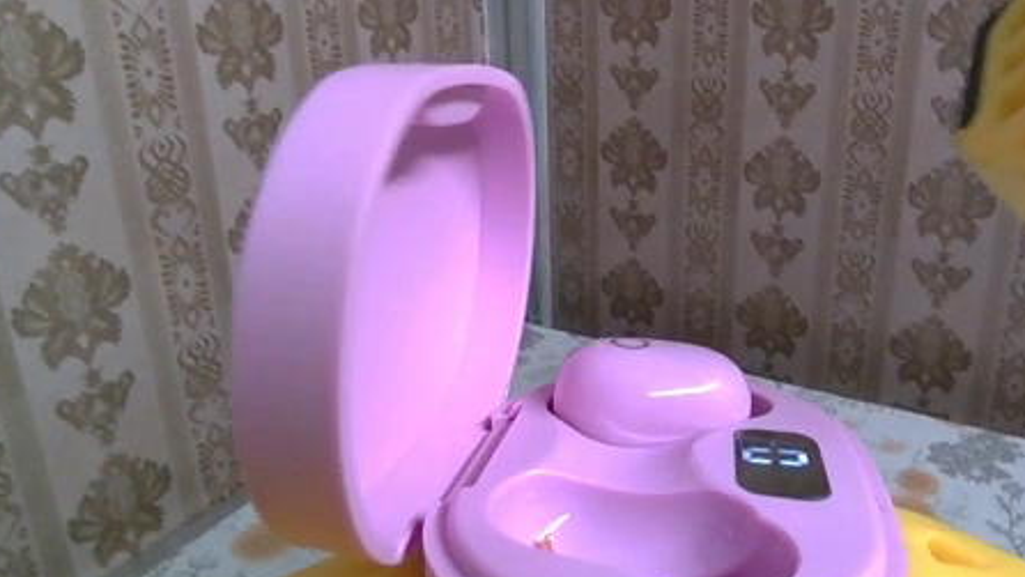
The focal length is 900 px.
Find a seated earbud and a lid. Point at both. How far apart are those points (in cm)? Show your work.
Seated earbud: at (623, 391), depth ≈ 9.0 cm
Lid: at (384, 272), depth ≈ 8.1 cm
Gap in the image plane ≈ 2.5 cm
Depth gap = 9.0 − 8.1 = 0.9 cm
Straight-line distance = √(gap in the image plane² + depth gap²) = √(2.5² + 0.9²) = 2.7 cm
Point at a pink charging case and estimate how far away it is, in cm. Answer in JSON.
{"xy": [665, 557], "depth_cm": 7.4}
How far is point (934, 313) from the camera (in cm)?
74.3
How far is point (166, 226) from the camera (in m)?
0.551
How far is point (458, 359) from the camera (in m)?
0.097
